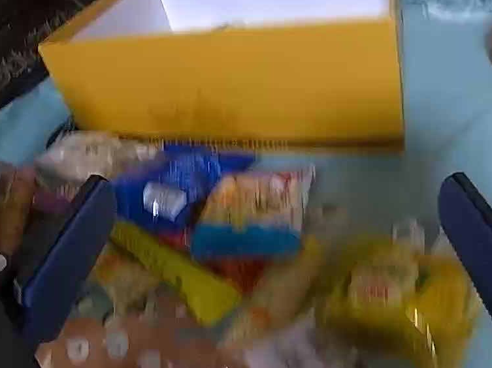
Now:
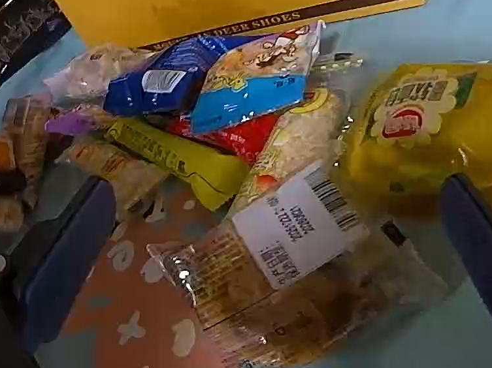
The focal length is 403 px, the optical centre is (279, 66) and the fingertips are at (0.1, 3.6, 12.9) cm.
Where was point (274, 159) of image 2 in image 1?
[268, 297]
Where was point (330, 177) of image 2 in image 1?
[319, 326]
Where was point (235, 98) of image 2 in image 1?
[235, 239]
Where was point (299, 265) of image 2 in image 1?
out of view
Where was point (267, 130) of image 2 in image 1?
[260, 267]
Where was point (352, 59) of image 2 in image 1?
[336, 215]
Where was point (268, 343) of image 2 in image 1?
out of view
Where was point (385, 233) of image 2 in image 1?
[354, 365]
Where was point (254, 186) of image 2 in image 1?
[250, 317]
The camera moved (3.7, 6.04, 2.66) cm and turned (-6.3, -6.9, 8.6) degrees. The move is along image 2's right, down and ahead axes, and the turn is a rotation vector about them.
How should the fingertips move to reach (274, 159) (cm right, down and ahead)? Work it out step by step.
In image 1: (268, 297)
Lens distortion: too large to triangulate
Depth: about 17.7 cm
Right of the camera = (x - centre x) * depth / focal length = (274 - 279) * 17.7 / 403 = -0.2 cm
Down from the camera = (y - centre y) * depth / focal length = (159 - 66) * 17.7 / 403 = 4.1 cm
Offset = (right, down, depth) - fingertips = (-0.2, 4.1, 17.7) - (0.1, 3.6, 12.9) = (-0.3, 0.5, 4.8) cm
Between the fingers? no
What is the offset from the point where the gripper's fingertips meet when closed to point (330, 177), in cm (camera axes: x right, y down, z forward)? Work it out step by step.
In image 1: (319, 326)
Lens distortion: too large to triangulate
Depth: about 14.1 cm
Right of the camera = (x - centre x) * depth / focal length = (330 - 279) * 14.1 / 403 = 1.8 cm
Down from the camera = (y - centre y) * depth / focal length = (177 - 66) * 14.1 / 403 = 3.9 cm
Offset = (right, down, depth) - fingertips = (1.8, 3.9, 14.1) - (0.1, 3.6, 12.9) = (1.7, 0.3, 1.2) cm
Between the fingers? maybe
